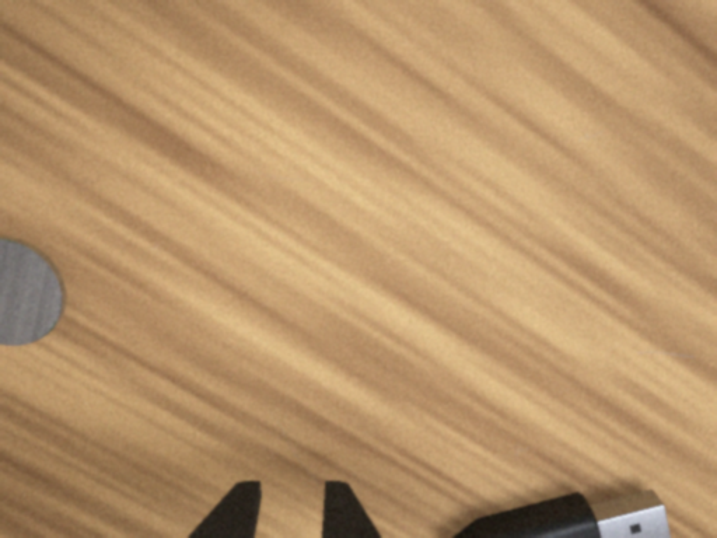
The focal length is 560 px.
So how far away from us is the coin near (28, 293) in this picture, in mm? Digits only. 90
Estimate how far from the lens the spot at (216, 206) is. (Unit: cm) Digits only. 8.9
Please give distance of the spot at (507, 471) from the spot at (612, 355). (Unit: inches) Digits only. 1.1
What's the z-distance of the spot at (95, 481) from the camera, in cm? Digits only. 10.2
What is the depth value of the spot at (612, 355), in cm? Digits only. 9.5
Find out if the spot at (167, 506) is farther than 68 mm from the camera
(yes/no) yes
